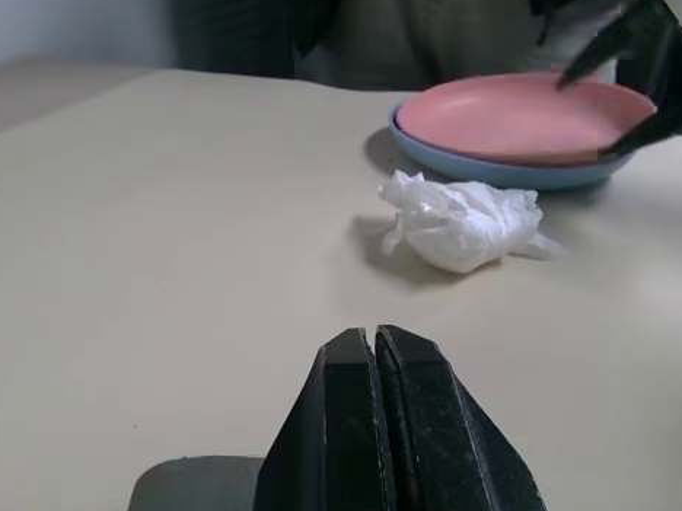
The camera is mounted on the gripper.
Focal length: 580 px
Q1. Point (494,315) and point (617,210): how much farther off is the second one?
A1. 99 millimetres

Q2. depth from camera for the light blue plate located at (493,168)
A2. 393 millimetres

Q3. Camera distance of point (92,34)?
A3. 865 millimetres

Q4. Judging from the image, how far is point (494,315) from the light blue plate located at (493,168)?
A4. 144 millimetres

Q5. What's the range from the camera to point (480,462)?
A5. 63 millimetres

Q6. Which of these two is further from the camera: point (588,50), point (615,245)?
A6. Point (588,50)

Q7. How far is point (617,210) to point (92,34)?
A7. 792 millimetres

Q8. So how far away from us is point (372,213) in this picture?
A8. 371 millimetres

